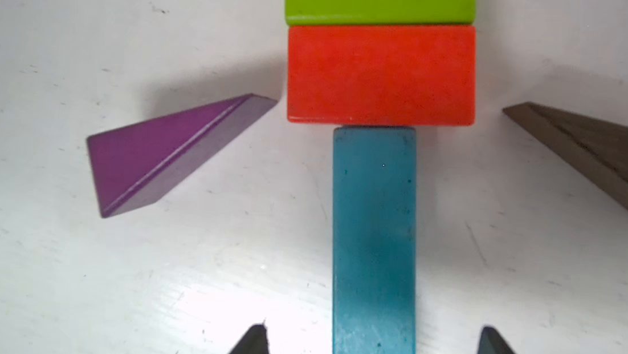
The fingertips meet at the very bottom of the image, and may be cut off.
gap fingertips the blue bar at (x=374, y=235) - 4.3 centimeters.
